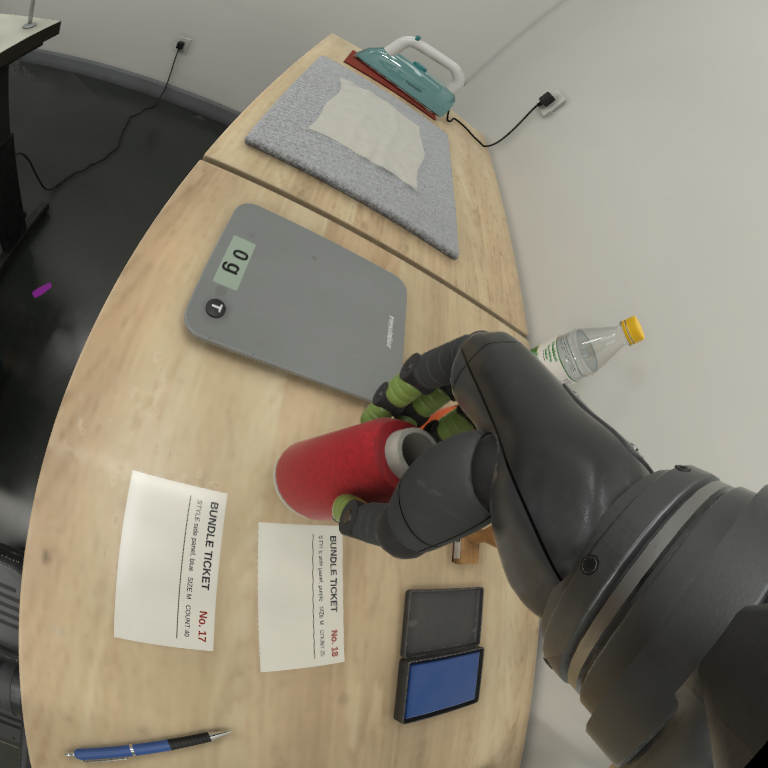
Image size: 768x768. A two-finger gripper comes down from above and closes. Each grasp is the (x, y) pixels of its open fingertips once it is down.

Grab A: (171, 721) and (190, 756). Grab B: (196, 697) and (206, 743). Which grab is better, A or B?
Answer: A

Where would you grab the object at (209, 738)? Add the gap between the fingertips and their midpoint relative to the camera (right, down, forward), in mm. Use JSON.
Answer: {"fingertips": [[139, 730], [154, 759]], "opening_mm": 31, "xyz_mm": [-175, 267, 136]}

